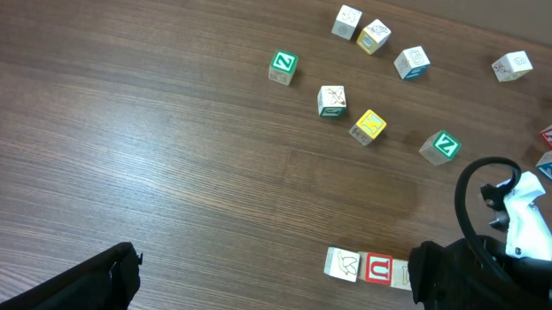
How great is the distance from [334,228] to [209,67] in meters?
0.274

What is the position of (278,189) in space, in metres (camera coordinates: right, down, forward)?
(0.003, 0.042, 0.359)

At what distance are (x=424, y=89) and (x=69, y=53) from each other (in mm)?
505

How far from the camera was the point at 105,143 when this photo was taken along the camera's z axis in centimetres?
36.2

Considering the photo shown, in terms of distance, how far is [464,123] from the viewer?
1.322 feet

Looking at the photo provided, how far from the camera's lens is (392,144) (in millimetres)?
386

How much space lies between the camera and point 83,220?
33.4 cm

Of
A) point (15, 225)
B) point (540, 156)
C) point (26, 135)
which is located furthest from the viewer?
point (540, 156)

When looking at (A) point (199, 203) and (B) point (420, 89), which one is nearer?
(A) point (199, 203)

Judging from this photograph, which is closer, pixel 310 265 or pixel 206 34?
pixel 310 265

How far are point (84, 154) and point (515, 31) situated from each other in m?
0.655

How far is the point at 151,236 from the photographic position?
334 mm

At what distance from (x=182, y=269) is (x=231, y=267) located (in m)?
0.055

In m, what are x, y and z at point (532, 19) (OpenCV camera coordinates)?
(0.385, -0.204, 0.426)

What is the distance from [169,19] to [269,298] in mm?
404

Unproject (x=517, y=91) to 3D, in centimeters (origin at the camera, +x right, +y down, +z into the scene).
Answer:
(36.4, -9.5, 42.5)

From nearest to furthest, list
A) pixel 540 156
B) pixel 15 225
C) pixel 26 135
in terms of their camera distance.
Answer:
pixel 15 225 < pixel 26 135 < pixel 540 156

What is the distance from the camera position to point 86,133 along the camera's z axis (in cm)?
36.5

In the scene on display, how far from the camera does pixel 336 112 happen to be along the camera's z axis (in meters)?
0.381

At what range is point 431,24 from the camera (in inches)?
17.77

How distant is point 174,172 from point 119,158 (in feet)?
0.237

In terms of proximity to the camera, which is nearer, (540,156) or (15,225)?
(15,225)

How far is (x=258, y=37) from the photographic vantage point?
424mm
